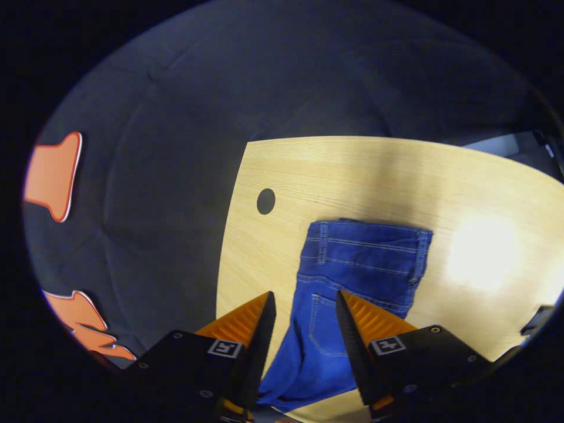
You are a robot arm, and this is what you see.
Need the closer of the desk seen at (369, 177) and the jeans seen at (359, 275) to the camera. The jeans
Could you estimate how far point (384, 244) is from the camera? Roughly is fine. 20 centimeters
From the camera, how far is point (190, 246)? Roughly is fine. 45 centimeters
